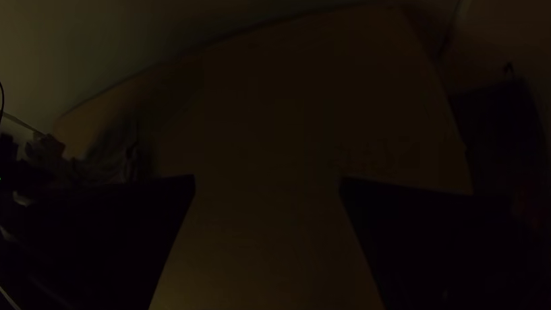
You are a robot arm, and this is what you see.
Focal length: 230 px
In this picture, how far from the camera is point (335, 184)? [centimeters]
31.7 centimetres
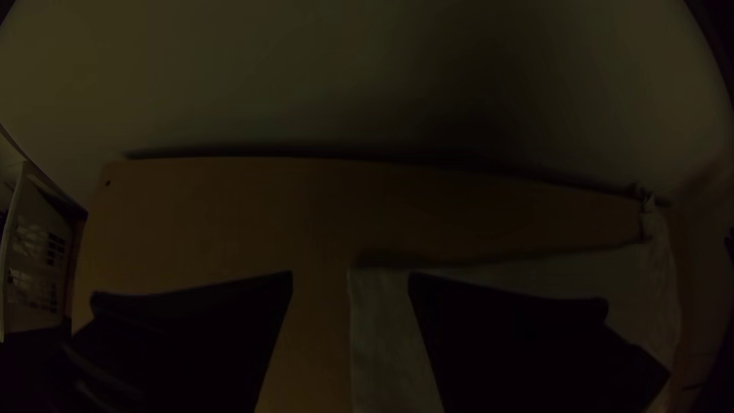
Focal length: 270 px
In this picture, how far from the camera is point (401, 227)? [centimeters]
19.1 centimetres
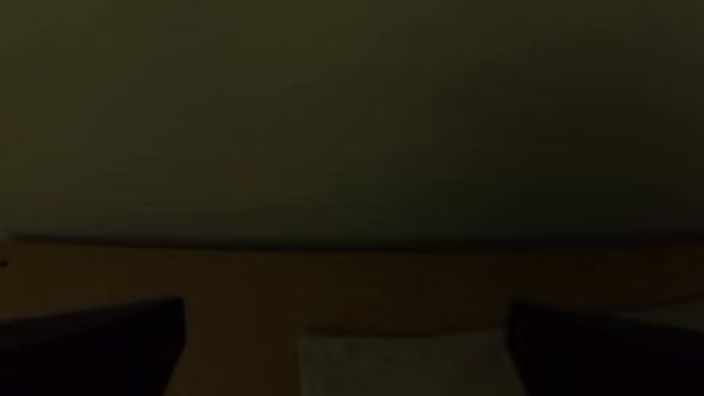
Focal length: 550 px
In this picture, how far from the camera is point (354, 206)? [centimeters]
45.4 centimetres
